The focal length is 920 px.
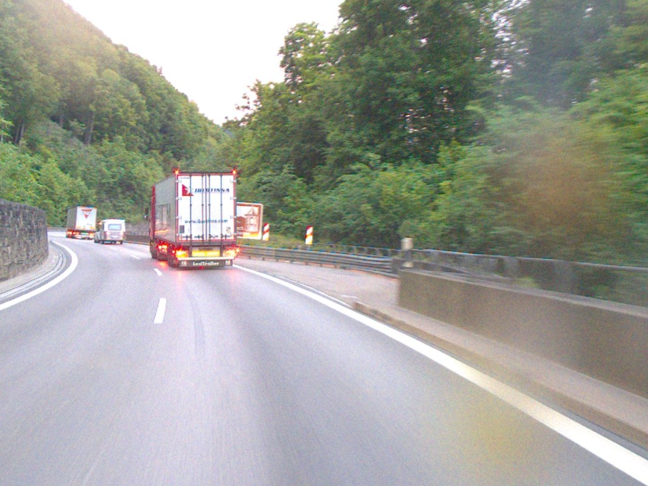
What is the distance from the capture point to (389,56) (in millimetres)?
68057

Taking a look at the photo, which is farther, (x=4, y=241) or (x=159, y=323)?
(x=4, y=241)

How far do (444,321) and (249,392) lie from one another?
700cm

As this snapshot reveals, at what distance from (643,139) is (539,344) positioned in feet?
43.4

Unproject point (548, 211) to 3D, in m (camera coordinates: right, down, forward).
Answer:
(7.37, -1.00, 30.93)

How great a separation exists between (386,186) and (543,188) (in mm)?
24504

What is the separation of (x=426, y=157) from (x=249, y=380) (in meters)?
61.3

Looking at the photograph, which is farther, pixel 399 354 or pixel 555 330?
pixel 399 354

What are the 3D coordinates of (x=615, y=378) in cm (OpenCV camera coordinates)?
(282, 125, 919)

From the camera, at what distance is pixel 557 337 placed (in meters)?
10.6

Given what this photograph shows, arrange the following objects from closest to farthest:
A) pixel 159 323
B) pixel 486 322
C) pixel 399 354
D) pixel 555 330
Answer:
pixel 555 330
pixel 399 354
pixel 486 322
pixel 159 323

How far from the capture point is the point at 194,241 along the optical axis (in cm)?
3690

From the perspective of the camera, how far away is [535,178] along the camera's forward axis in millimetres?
31931

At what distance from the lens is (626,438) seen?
23.5ft

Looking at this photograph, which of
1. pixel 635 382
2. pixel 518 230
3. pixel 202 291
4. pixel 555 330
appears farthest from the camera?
pixel 518 230

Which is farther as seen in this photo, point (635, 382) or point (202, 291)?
point (202, 291)

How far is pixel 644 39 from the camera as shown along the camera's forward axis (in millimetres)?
52048

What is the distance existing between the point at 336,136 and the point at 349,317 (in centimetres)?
5418

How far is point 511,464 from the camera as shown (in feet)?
20.6

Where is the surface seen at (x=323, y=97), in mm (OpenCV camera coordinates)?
(-47, -11585, 76960)

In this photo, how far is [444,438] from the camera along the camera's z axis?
23.3ft

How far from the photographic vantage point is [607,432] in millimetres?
7346

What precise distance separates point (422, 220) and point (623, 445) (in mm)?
48624
